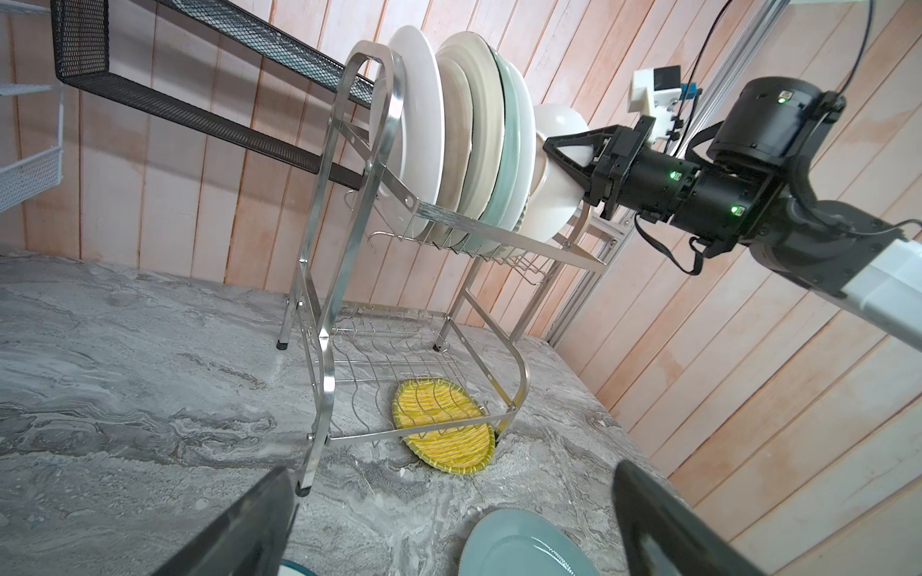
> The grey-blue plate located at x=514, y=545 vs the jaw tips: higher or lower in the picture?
lower
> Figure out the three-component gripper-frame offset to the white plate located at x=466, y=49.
1.8 centimeters right, then 14.5 centimeters up, then 29.7 centimeters forward
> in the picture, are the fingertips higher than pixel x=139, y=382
no
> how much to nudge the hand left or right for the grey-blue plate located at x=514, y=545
8.3 centimeters right
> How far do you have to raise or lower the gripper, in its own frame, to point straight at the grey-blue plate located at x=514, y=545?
36.2 centimeters down
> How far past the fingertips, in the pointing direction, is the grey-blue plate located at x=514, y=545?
approximately 17.4 centimeters
